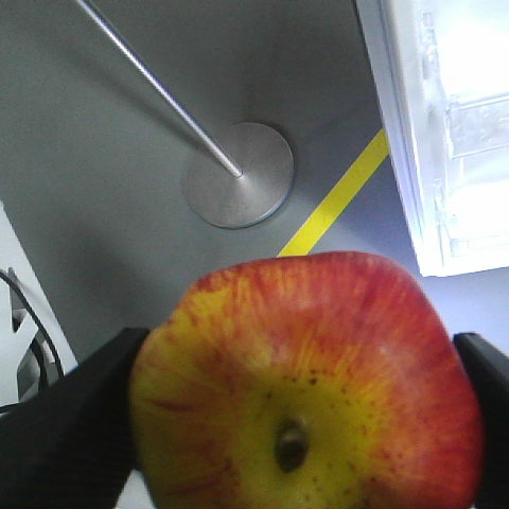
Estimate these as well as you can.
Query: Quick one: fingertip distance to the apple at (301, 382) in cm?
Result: 2.8
